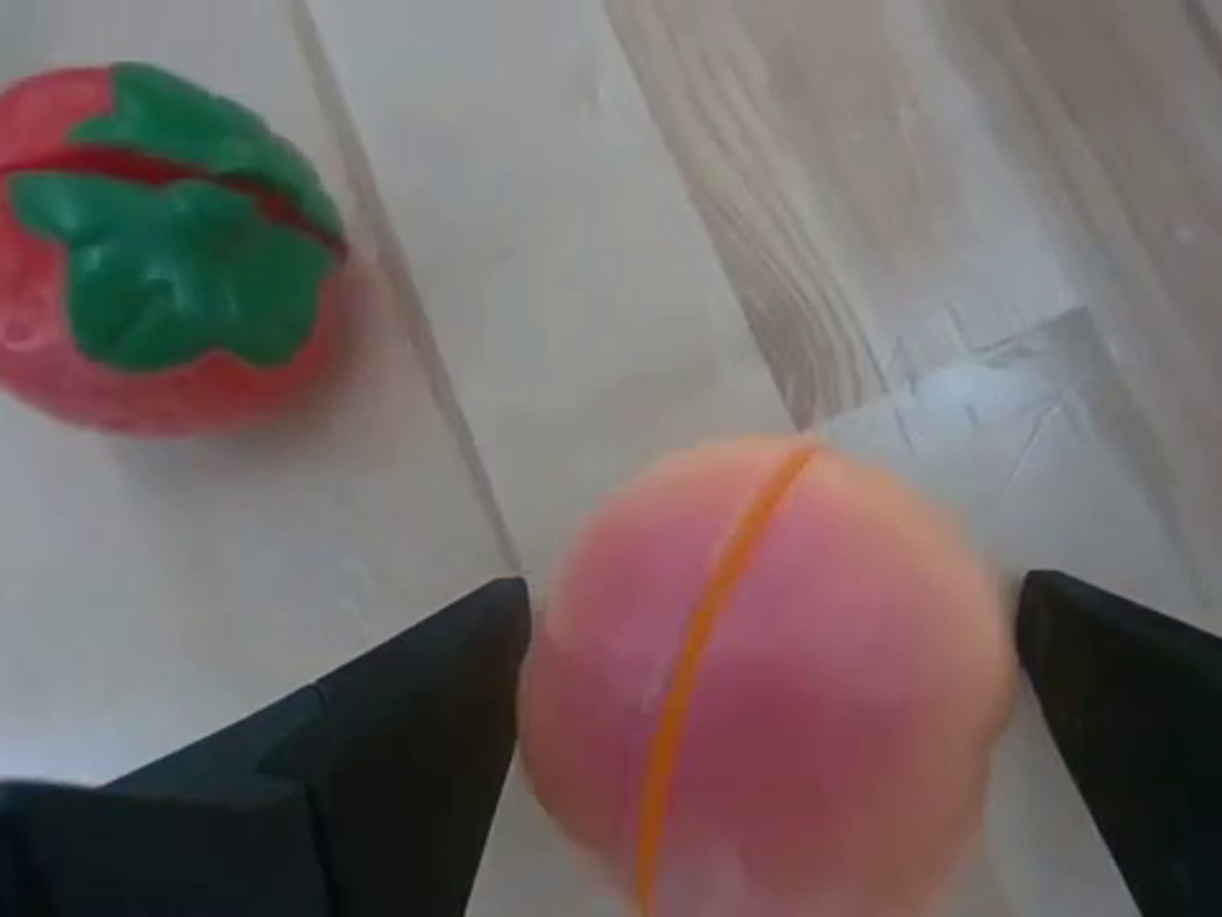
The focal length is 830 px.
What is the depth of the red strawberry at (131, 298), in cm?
9.8
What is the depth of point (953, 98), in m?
0.121
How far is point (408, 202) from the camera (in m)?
0.128
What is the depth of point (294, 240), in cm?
10.3
